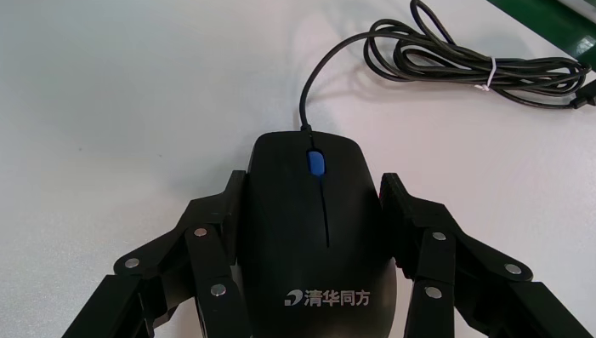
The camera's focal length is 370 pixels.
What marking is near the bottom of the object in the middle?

It has a light-coloured logo followed by the Chinese characters 清华同方.

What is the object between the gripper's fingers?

A black computer mouse is between the gripper's two fingers.

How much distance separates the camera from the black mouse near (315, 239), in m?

0.126

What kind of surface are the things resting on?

A plain white or light grey surface

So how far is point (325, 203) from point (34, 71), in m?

0.161

